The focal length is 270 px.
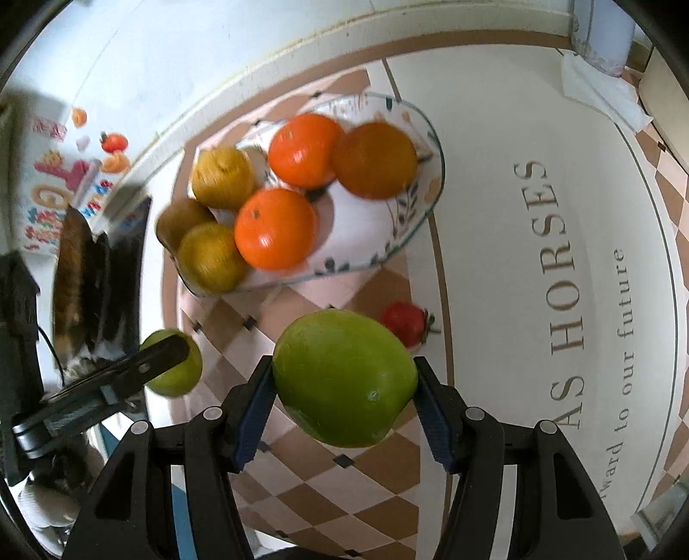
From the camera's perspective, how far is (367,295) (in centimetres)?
19.4

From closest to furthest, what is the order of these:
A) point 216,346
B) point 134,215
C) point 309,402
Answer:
point 309,402 < point 216,346 < point 134,215

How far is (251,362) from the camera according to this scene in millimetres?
231

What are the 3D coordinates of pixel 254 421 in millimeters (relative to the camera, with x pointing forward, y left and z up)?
(78, 29, -43)

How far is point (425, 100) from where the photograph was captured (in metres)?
0.189

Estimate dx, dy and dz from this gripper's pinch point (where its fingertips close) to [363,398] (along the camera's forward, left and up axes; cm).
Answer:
(-4.5, -0.6, 0.1)

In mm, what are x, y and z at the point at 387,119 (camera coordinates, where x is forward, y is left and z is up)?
(182, -36, 141)

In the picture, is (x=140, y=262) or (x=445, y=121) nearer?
(x=445, y=121)

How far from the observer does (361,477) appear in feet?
0.586

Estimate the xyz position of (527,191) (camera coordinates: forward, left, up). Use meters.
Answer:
(0.152, -0.137, 0.075)

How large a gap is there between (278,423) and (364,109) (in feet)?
0.935

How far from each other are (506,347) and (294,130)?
0.213m

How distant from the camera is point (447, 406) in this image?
0.250 ft

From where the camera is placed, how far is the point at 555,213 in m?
0.142

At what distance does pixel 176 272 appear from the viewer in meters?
0.297

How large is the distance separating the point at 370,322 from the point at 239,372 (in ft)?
0.606

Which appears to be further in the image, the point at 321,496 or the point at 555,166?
the point at 321,496

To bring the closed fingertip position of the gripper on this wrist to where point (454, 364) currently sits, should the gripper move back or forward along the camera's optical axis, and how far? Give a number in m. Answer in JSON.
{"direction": "forward", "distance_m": 0.035}

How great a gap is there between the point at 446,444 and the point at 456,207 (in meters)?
0.161

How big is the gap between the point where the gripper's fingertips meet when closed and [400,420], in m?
0.082

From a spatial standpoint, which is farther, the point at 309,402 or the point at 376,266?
the point at 376,266

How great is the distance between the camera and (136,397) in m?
0.328

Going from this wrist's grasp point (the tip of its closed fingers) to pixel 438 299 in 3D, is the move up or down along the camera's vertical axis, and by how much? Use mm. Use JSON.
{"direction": "up", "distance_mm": 32}

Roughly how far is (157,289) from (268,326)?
0.224 meters

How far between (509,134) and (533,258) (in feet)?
0.351

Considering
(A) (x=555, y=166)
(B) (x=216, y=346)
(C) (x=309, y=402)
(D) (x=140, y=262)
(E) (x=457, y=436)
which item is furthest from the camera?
(D) (x=140, y=262)

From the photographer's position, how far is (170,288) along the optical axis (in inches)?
11.80
